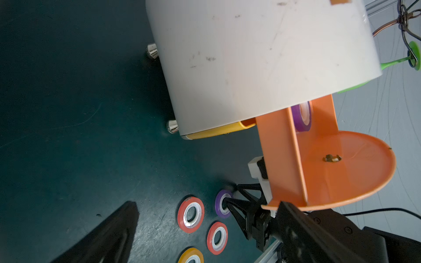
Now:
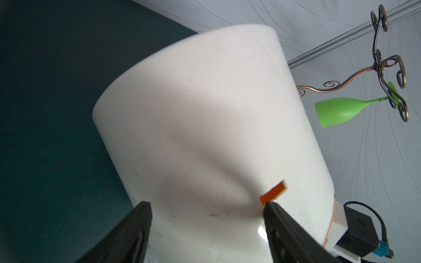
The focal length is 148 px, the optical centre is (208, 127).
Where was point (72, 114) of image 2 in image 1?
[114, 16]
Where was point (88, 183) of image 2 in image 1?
[125, 82]
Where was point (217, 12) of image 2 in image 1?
out of view
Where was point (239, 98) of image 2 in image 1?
out of view
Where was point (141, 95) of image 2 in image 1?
out of view
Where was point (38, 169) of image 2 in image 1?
[84, 52]
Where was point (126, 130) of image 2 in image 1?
out of view
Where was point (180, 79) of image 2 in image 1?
out of view
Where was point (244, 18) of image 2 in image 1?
out of view
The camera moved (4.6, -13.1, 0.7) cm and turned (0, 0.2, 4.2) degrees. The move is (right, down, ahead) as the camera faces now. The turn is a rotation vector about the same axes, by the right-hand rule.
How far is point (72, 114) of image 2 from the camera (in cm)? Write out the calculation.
Same point in image 1: (114, 16)
Lens distortion: small, but non-square pixels can throw off triangulation
Depth ≈ 21.7 cm
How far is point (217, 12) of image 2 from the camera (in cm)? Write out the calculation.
Same point in image 1: out of view, so can't triangulate
Depth ≈ 39.5 cm
